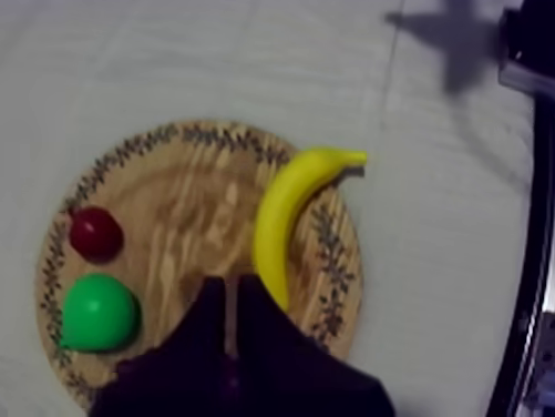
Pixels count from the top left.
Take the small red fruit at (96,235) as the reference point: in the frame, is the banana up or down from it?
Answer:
up
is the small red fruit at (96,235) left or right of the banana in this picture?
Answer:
left
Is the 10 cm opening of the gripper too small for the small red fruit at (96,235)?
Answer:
No
